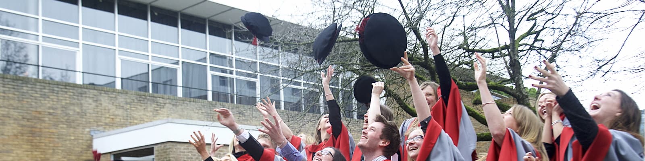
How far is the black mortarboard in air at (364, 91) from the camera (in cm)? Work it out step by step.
Endpoints: (367, 75), (359, 102)
Physical span ≈ 30.6 cm
Span in the image = √((367 - 359)² + (102 - 75)²) = 28 px
Focal length ≈ 590 px
Depth = focal length × physical span / span in the image = 590 × 30.6 / 28 = 644.8 cm
